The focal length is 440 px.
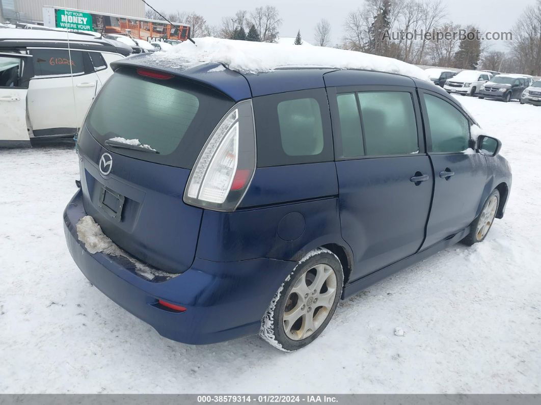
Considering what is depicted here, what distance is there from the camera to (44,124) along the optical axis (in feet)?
22.1

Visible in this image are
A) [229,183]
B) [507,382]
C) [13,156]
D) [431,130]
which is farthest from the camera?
[13,156]

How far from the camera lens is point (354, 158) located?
2.80 m

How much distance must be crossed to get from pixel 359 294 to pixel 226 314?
161 centimetres

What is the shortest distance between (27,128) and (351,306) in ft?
18.3

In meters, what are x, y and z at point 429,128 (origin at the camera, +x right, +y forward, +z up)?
(1.27, 3.50, 0.59)

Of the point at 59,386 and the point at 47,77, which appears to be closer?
the point at 59,386

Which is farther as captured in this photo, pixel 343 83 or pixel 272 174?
pixel 343 83

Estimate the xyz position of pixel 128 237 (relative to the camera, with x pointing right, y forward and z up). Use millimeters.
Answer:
(-815, 2510, -201)

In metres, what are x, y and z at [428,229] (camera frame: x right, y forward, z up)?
(1.28, 3.57, -0.22)

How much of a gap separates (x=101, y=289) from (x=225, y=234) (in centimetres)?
95

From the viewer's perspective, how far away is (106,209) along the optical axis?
2.64 meters

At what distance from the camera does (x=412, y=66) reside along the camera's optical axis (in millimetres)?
3709

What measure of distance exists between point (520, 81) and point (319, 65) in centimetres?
2724

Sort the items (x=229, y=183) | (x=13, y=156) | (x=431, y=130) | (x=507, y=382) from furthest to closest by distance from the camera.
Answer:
(x=13, y=156) > (x=431, y=130) > (x=507, y=382) > (x=229, y=183)

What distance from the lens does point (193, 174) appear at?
2.23 meters

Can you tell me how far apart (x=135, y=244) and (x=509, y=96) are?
26.8 meters

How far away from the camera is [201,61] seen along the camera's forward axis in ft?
8.49

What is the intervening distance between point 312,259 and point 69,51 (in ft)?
19.8

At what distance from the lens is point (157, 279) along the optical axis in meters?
2.31

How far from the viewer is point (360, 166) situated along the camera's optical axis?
9.25ft

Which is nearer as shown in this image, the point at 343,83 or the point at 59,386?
the point at 59,386

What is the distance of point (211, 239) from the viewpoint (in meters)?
2.19
